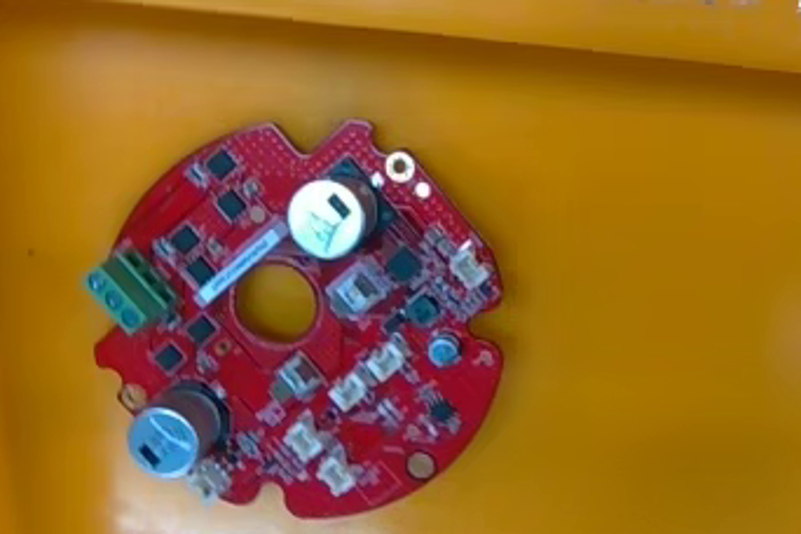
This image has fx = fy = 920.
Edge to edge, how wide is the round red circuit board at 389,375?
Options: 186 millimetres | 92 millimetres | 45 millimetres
92 millimetres
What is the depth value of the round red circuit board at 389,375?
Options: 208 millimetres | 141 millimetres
208 millimetres
